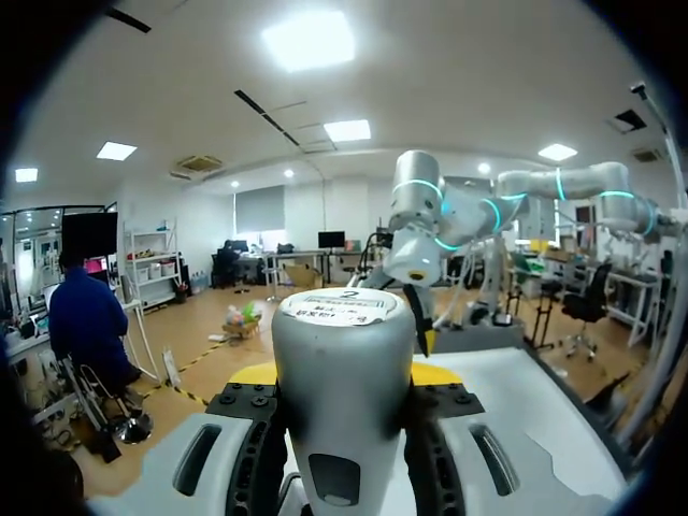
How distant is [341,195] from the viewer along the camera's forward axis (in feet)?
16.236

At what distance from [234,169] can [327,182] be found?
6.930 ft

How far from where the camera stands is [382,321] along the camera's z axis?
6.6cm

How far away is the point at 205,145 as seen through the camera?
2.574 m

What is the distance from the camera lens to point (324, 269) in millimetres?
5023

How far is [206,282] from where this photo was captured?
4.669m

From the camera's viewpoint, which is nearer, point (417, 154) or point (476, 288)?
point (417, 154)

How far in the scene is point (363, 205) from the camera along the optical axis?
492.1 centimetres

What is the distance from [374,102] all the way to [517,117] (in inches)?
75.07

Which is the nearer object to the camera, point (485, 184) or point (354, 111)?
point (354, 111)

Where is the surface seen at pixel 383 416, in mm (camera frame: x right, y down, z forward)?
(12, 53, 67)

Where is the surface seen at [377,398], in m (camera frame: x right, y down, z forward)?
(0.009, 0.043, 0.065)

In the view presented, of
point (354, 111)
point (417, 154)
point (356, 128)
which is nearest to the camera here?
point (417, 154)

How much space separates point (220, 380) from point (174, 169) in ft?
12.713

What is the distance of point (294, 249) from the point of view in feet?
17.200

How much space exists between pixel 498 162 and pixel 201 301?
6.396 metres

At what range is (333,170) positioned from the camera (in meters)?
4.510

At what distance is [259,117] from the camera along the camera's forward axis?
2.215 meters

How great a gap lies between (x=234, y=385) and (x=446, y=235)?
1.491ft

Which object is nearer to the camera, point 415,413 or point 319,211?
point 415,413

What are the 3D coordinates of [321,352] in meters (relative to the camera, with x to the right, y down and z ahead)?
(-0.008, 0.025, 0.062)

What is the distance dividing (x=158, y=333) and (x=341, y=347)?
3.456 meters

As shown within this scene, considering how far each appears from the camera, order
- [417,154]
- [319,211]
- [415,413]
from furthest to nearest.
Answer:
[319,211]
[417,154]
[415,413]
